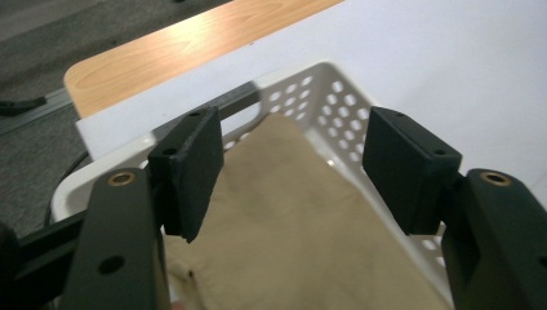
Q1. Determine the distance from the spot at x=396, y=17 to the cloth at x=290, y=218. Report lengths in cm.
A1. 31.3

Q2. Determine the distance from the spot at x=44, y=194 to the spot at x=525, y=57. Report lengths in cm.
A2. 121.6

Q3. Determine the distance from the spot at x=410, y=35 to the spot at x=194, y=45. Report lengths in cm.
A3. 27.3

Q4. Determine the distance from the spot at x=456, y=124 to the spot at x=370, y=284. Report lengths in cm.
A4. 20.0

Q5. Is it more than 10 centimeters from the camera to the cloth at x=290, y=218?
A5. yes

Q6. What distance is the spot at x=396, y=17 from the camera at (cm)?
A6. 36.5

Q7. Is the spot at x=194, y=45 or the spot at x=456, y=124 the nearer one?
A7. spot at x=456, y=124

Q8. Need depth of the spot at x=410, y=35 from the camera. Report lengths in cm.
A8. 35.0

